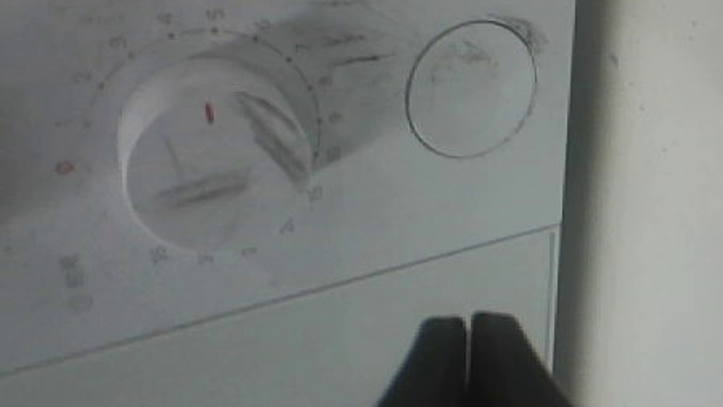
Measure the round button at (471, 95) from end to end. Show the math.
Actual size ≈ 3.5 cm
Opposite edges: (471, 21), (471, 156)
Apparent size = 156 - 21 = 135 px
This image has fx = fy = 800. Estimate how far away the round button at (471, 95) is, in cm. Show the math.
Depth = focal length * actual size / apparent size = 800 * 3.5 / 135 = 20.7 cm
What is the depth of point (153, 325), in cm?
18.9
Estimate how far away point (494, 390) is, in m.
0.09
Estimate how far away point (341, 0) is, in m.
0.17
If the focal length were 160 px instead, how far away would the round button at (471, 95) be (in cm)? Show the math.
Depth = focal length * actual size / apparent size = 160 * 3.5 / 135 = 4.1 cm
